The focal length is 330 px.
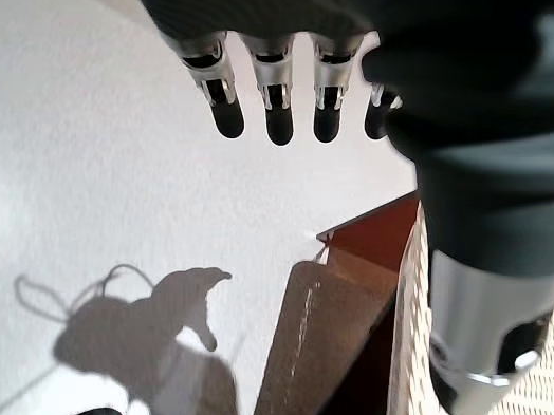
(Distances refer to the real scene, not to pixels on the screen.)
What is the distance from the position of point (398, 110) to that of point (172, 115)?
2.108 ft

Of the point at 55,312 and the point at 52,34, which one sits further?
the point at 52,34

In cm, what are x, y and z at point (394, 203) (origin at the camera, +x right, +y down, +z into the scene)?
(16.1, -0.5, 44.9)

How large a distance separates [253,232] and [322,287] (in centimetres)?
16.9

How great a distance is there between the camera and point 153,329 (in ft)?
1.592

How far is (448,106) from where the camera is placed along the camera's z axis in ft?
0.176

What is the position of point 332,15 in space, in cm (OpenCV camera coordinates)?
(1.2, -4.3, 7.6)

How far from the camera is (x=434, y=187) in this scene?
0.062 m

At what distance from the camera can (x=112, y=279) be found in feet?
1.614

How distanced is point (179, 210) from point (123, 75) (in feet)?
0.946

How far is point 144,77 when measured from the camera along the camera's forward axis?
66.4 cm

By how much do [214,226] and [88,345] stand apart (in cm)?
25.3

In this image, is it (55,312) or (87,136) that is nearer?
(55,312)

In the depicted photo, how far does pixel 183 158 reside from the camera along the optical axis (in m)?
0.620

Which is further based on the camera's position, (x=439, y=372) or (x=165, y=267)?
(x=165, y=267)

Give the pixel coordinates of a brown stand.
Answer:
(333,356)

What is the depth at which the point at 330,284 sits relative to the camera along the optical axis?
630mm

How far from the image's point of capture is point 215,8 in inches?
3.02
